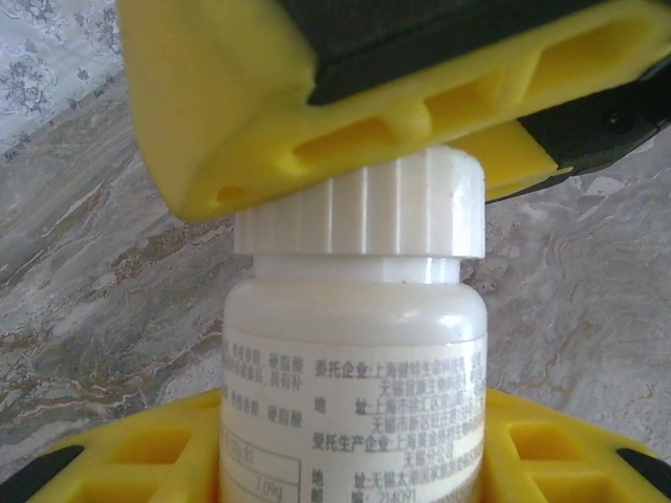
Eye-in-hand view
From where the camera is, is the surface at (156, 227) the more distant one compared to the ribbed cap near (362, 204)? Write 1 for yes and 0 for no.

1

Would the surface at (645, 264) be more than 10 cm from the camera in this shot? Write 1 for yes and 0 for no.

1

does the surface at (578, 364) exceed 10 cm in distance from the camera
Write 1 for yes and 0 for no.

1

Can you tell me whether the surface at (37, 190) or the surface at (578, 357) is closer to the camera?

The surface at (578, 357).

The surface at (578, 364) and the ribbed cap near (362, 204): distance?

25.8 cm.

